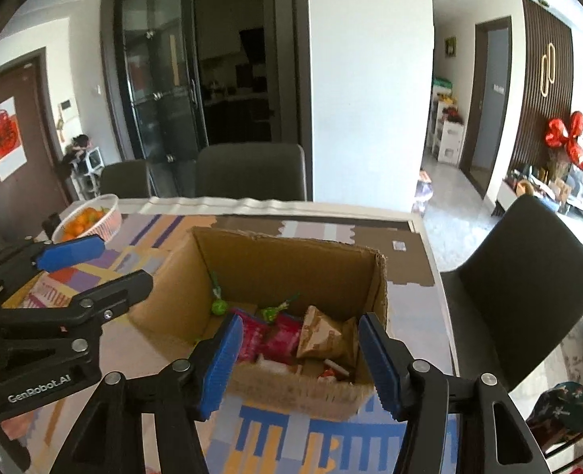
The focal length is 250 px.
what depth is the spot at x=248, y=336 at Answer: 30.0 cm
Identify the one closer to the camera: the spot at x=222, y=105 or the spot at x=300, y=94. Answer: the spot at x=300, y=94
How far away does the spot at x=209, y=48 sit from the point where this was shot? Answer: 270.9 cm
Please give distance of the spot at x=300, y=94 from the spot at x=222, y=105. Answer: 248.0 cm
